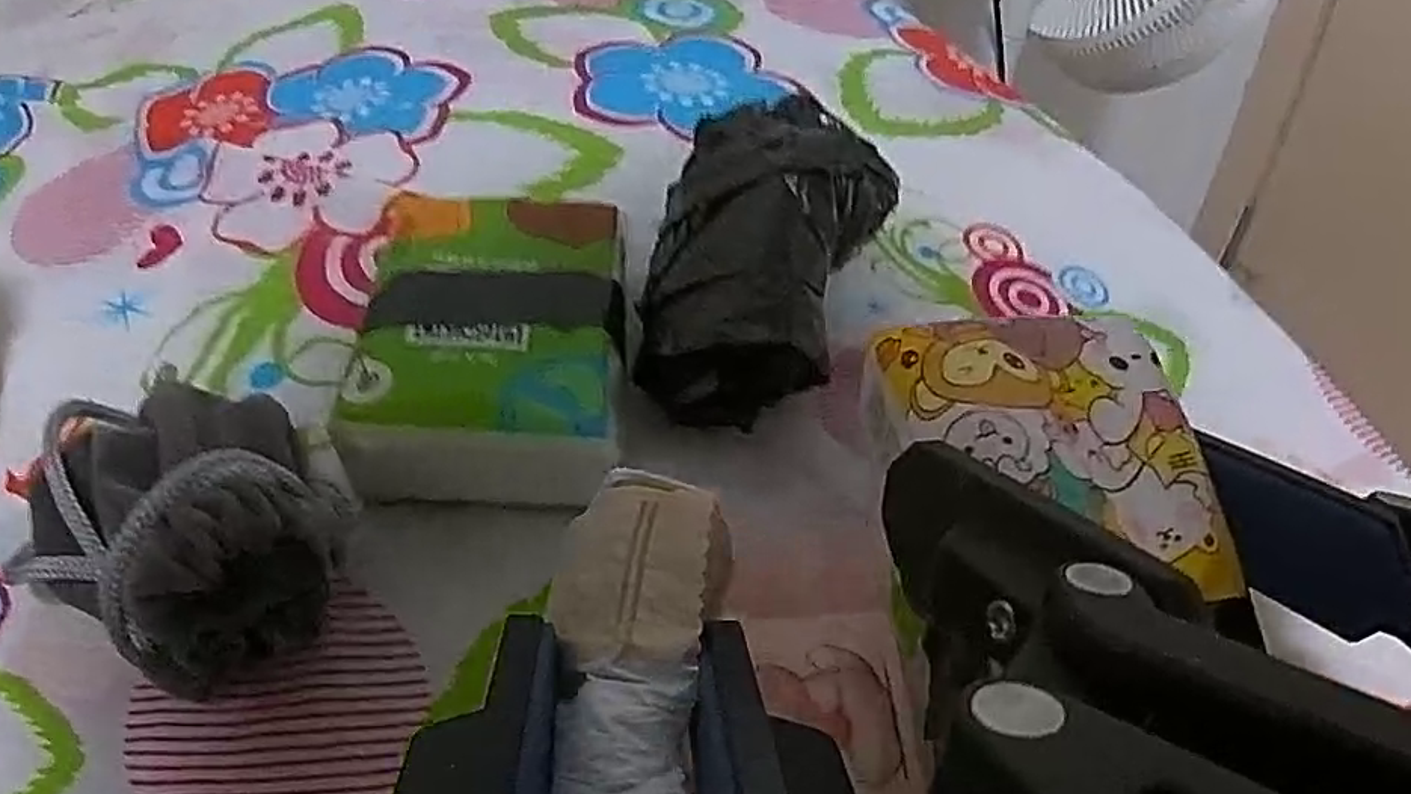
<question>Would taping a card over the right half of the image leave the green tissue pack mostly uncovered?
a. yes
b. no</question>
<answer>a</answer>
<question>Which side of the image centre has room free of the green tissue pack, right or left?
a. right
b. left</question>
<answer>a</answer>
